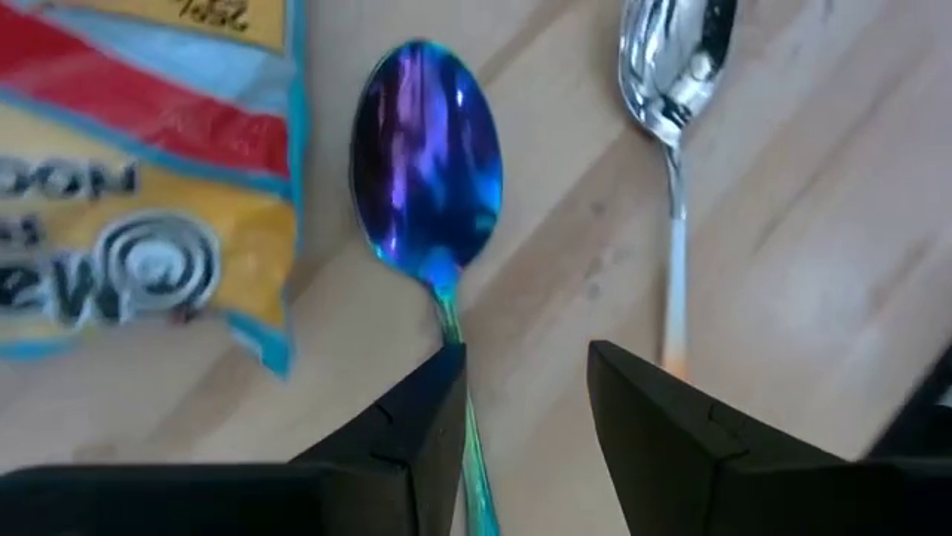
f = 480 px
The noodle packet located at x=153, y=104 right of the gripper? no
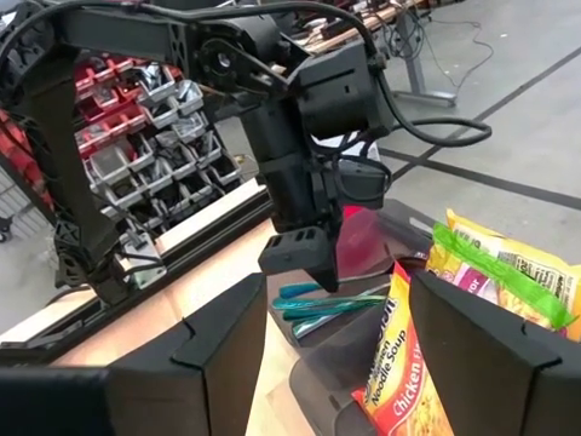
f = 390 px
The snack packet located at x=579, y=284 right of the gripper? yes
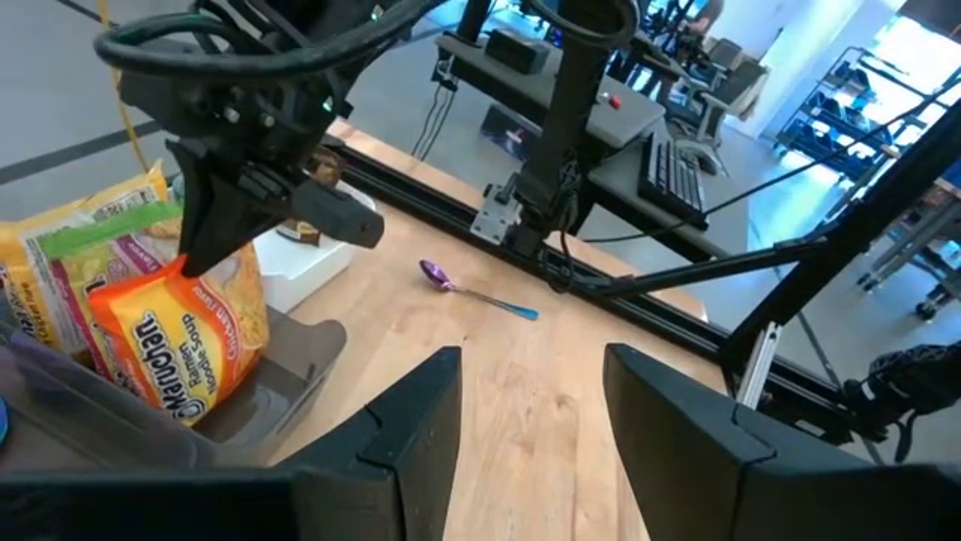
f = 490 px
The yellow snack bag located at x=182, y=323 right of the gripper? no
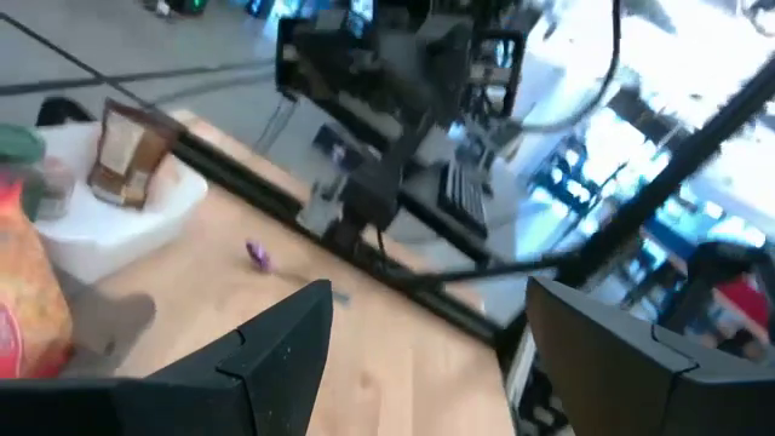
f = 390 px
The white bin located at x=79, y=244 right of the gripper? no
